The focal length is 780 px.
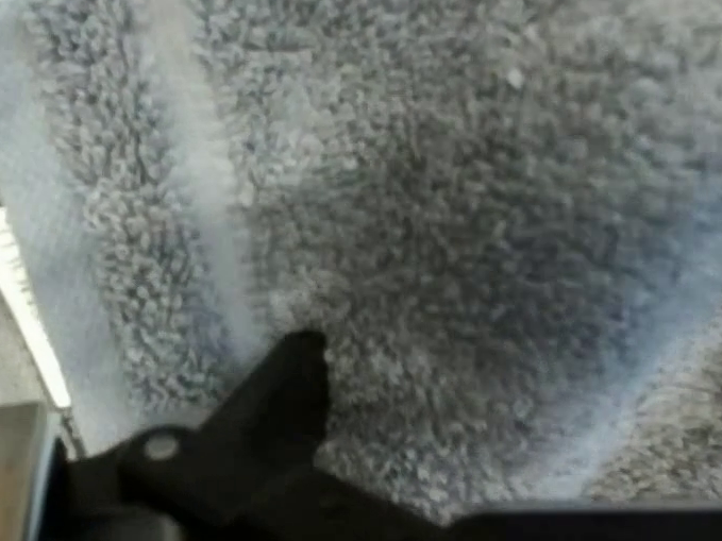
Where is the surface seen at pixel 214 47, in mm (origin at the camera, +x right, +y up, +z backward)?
(-26, 39, -137)

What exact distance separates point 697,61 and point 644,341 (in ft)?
0.175

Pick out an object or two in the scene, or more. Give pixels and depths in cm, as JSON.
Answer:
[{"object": "white tag", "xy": [17, 303], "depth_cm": 15.3}]

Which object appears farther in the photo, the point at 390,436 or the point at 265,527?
the point at 390,436

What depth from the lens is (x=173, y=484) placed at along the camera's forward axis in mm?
103

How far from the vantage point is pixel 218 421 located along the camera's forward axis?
115 mm

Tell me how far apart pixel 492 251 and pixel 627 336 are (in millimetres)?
32

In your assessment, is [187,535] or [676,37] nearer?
[187,535]

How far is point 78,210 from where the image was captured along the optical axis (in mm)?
145

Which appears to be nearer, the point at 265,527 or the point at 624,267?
the point at 265,527

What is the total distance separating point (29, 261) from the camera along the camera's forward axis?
148mm

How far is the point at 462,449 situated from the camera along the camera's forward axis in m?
0.157

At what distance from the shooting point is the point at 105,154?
0.141 meters

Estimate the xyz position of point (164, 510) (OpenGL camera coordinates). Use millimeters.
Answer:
(-25, -31, -103)

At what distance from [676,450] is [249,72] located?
4.48 inches

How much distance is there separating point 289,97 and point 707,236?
0.267 ft

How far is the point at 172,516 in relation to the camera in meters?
0.102

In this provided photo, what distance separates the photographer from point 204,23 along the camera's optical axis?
0.136m
